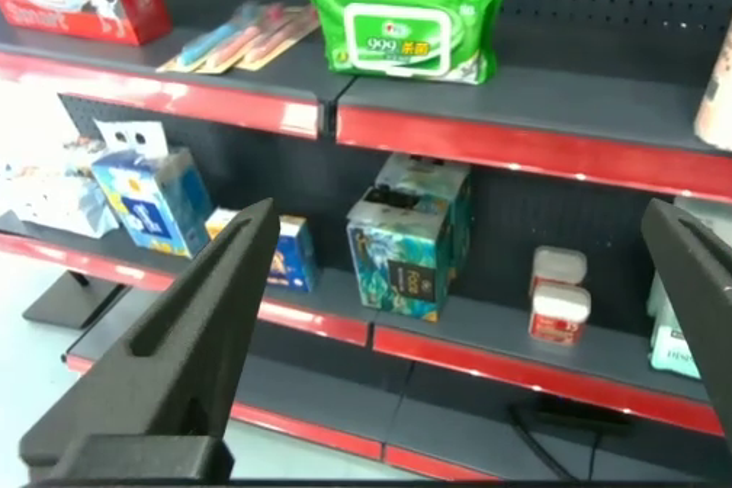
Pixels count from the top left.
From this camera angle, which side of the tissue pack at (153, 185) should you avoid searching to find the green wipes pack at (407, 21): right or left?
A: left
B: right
A
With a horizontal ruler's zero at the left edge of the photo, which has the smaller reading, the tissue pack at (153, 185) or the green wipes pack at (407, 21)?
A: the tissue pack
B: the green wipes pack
A
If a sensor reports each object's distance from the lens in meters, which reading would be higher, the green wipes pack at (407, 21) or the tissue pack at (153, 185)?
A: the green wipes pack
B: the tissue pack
B
